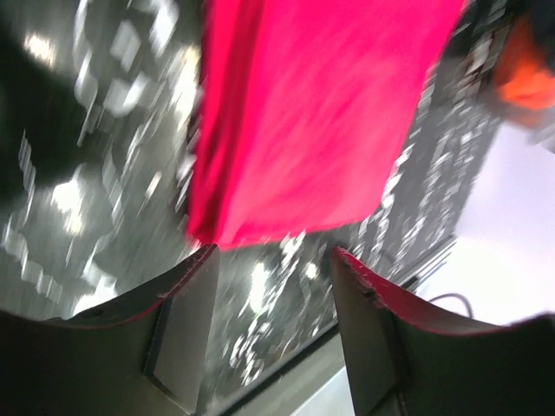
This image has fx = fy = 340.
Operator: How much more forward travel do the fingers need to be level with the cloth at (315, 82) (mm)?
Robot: About 105 mm.
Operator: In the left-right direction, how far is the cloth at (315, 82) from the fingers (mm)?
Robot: Right by 23 mm.
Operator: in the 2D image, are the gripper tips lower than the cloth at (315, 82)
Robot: Yes.
